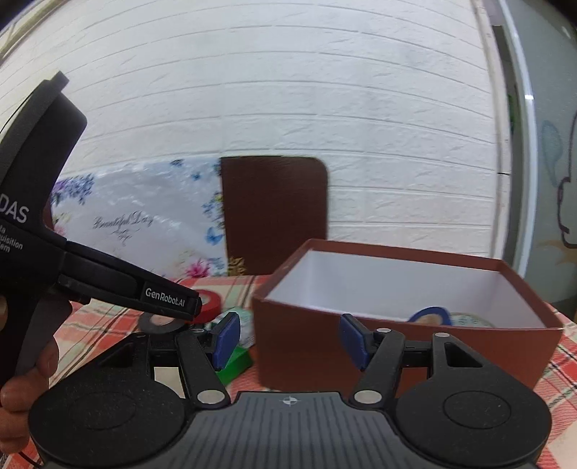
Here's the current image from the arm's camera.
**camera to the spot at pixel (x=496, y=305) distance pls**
0.275 metres

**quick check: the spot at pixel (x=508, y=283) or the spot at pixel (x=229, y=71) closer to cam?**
The spot at pixel (x=508, y=283)

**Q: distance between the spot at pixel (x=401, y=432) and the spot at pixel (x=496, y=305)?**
0.342 metres

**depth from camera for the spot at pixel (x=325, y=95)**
0.481 metres

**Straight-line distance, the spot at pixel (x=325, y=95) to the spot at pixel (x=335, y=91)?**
0.024 metres

